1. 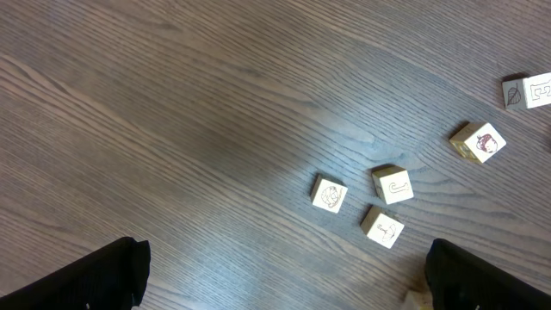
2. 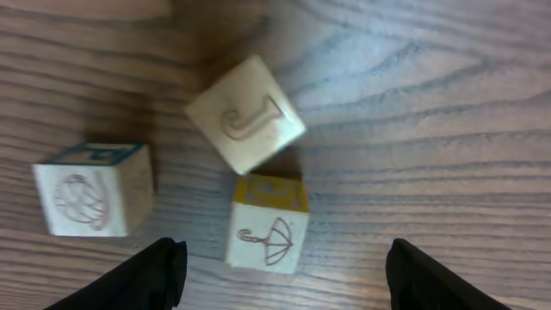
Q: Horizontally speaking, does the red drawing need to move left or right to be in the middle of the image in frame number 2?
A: Right.
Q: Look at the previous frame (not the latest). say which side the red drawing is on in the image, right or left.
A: Right.
